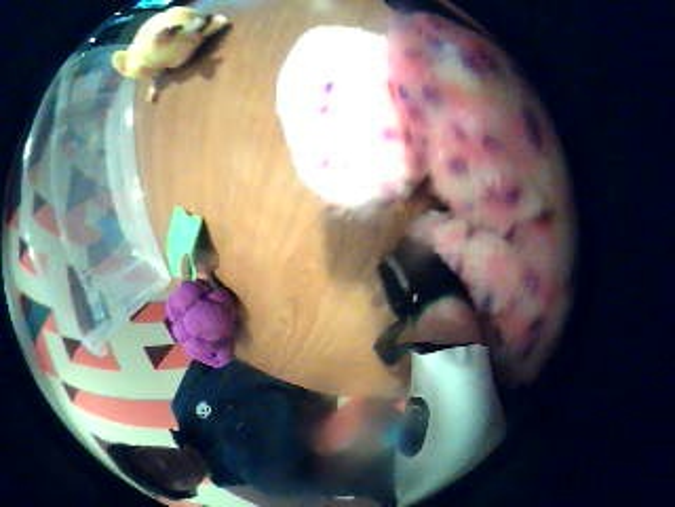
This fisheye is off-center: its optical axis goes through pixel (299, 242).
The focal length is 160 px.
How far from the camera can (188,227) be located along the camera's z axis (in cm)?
11.2

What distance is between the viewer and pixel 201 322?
103 millimetres

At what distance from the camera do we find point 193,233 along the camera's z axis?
111 mm

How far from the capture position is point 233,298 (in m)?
0.133
